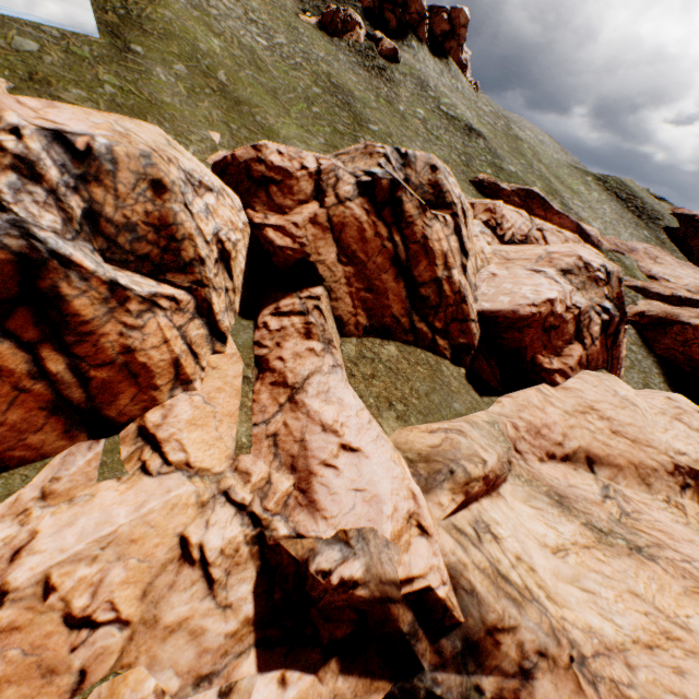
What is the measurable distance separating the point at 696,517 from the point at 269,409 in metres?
21.2

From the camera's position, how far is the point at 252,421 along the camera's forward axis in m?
13.5

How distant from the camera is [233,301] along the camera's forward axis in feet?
50.9

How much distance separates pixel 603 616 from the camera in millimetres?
11211

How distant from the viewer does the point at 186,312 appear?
12.3 metres

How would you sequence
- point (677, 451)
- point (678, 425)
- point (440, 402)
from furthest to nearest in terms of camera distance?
point (678, 425)
point (677, 451)
point (440, 402)

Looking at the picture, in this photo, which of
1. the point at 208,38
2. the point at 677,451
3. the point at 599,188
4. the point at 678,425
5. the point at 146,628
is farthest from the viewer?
the point at 599,188

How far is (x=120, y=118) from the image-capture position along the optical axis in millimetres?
12992

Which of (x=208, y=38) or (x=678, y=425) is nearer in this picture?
(x=678, y=425)

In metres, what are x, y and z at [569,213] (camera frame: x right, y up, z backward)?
(29.75, 18.38, -47.25)

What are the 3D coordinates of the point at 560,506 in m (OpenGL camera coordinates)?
(9.23, -6.84, -15.26)

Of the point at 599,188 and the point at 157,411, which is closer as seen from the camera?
the point at 157,411

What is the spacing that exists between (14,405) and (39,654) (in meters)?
5.79

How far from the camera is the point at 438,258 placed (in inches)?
773

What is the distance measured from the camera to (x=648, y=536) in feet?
47.0

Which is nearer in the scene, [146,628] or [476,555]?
[146,628]

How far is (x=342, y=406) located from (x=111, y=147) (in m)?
11.5

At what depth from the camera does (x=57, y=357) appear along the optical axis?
956cm

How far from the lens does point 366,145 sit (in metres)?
21.0

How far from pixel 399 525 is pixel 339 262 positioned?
12112 millimetres

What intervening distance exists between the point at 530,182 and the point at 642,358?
1150 inches

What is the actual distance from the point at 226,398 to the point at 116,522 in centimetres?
515

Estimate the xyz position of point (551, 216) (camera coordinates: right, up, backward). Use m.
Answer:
(23.13, 15.23, -40.12)
